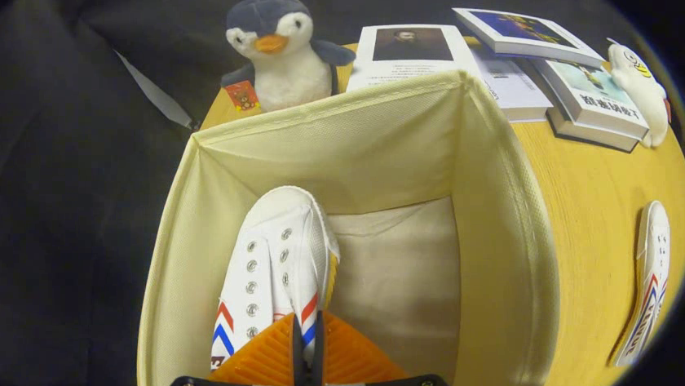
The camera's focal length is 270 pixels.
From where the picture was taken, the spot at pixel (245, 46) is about 24.8 cm away.
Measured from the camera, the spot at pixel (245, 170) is 20.7 cm away.
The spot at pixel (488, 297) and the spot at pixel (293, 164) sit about 17.3 cm from each other.
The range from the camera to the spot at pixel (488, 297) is 13.3 cm.
